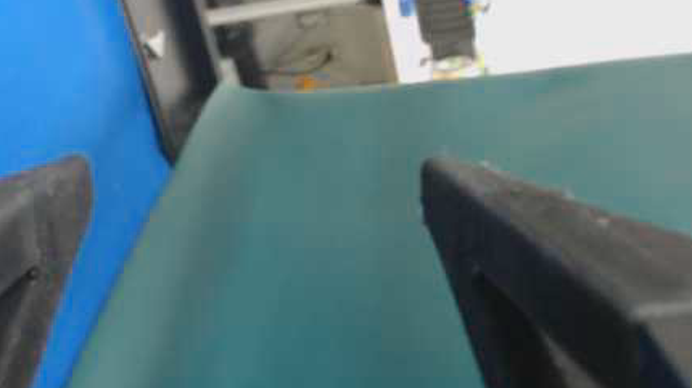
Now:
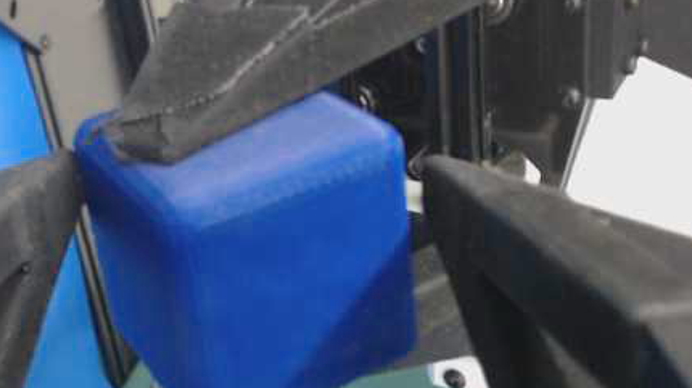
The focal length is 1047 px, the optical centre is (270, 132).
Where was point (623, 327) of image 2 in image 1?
on the gripper
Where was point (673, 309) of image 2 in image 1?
on the gripper
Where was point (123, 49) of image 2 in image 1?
out of view
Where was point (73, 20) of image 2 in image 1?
out of view
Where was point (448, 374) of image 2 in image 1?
out of view
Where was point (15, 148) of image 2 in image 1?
out of view
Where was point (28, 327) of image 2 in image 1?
on the gripper
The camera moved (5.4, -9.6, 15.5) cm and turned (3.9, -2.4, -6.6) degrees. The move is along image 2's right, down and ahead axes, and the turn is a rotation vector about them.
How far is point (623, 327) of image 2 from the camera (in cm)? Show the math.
In image 1: it moves with the camera, so can't triangulate
Estimated depth ≈ 9.7 cm
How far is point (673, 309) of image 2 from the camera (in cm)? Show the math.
In image 1: it moves with the camera, so can't triangulate
Estimated depth ≈ 9.4 cm
